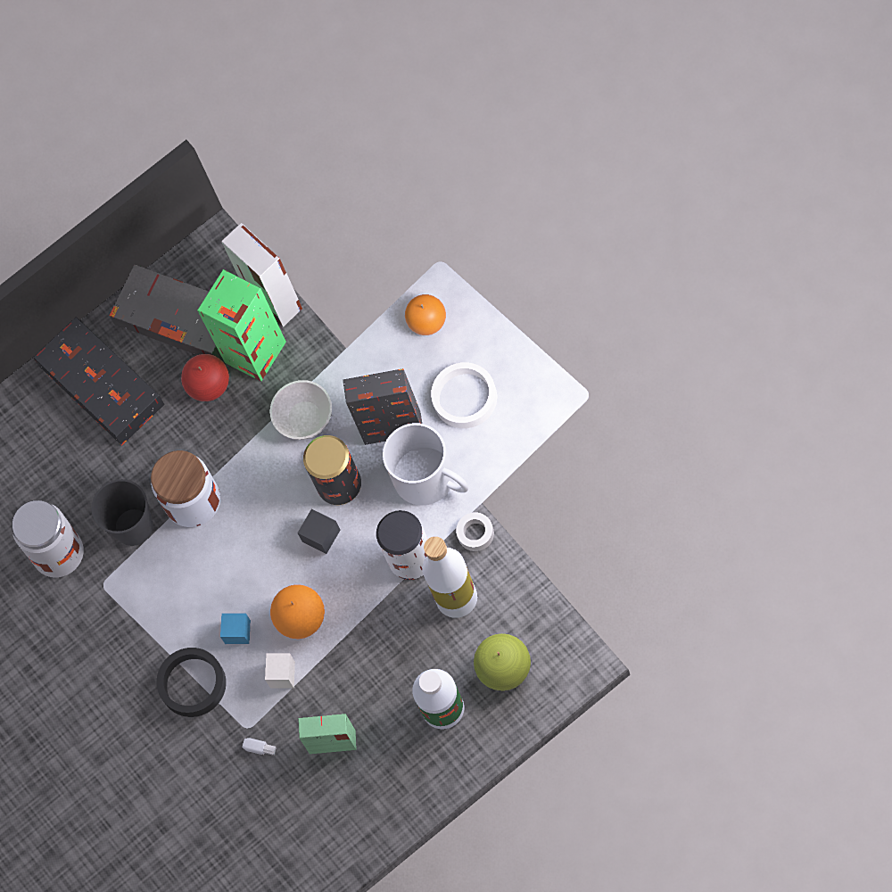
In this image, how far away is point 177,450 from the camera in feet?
16.171

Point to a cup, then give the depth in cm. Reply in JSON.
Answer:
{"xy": [123, 511], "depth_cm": 501.9}

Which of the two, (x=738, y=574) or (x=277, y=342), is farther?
(x=738, y=574)

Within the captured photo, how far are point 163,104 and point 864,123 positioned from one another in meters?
1.277

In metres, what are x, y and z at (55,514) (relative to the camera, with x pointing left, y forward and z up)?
(0.554, 4.889, -0.097)

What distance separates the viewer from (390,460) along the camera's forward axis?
494.5 centimetres

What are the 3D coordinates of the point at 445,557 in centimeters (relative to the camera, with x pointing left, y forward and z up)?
(0.1, 471.5, -15.2)

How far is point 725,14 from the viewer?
6.216 metres

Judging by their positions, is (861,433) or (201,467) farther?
(861,433)

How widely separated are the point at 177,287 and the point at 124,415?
0.213 m

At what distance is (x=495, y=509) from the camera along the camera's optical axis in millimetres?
5948

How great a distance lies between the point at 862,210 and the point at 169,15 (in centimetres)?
133.9

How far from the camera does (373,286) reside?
6.124 meters

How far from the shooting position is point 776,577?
5.839 m

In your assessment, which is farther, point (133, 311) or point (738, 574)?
point (738, 574)

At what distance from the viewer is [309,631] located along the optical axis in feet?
16.006

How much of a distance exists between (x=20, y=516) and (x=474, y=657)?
26.68 inches

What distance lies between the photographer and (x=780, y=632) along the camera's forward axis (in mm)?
5805
